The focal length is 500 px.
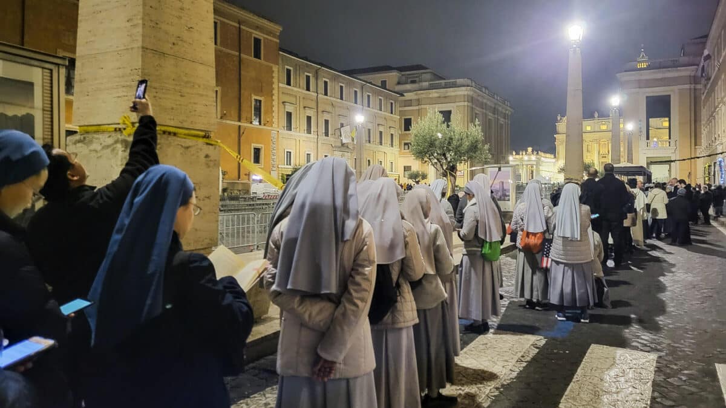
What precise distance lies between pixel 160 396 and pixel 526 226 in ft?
19.2

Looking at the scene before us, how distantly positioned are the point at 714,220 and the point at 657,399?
22378 millimetres

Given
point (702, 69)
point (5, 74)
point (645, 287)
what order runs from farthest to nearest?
point (702, 69), point (645, 287), point (5, 74)

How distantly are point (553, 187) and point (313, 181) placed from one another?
25433 millimetres

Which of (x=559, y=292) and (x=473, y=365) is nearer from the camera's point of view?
(x=473, y=365)

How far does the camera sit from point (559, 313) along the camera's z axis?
659cm

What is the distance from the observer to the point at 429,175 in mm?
60469

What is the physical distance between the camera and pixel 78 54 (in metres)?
4.50

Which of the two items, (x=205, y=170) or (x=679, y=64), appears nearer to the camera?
(x=205, y=170)

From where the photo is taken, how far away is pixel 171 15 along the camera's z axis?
14.7 feet

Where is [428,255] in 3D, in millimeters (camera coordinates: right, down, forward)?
(532, 422, 4023)

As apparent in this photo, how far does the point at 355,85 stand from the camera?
5216cm

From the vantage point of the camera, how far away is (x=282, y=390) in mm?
2535

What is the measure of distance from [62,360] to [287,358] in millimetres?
999

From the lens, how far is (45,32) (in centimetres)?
2441

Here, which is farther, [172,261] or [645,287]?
[645,287]

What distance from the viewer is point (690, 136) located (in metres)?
45.9

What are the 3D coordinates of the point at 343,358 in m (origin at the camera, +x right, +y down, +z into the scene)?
(-0.09, 0.76, 2.46)

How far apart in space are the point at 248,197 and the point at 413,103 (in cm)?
4143

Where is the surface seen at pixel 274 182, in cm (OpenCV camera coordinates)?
(-152, -37, 854)

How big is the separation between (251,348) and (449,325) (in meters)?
1.97

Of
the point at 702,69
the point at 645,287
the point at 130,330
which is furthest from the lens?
the point at 702,69

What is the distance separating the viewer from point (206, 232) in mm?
4895
